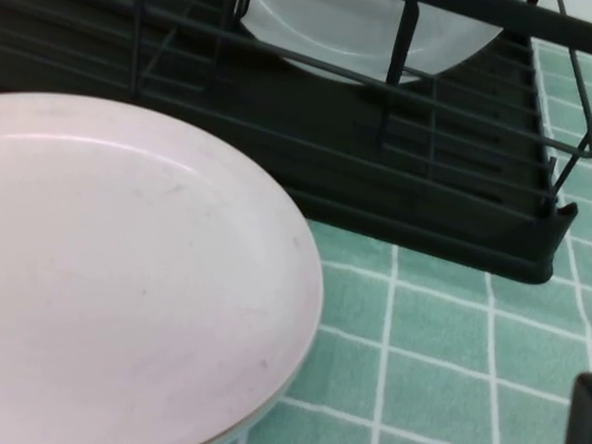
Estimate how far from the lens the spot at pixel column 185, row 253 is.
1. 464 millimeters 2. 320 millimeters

2

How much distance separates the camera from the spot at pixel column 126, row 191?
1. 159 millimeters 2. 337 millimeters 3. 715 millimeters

2

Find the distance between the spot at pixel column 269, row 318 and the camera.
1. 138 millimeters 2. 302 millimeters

2

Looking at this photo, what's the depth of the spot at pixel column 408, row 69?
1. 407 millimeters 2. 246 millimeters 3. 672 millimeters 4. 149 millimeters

1

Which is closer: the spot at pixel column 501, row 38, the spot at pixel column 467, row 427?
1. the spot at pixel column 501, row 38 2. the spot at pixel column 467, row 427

2

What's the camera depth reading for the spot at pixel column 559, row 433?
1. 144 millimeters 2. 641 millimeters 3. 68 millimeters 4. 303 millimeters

4

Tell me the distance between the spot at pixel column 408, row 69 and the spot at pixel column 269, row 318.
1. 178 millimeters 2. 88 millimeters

1

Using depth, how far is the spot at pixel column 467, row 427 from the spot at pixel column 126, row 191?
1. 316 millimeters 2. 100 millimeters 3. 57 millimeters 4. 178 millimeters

4

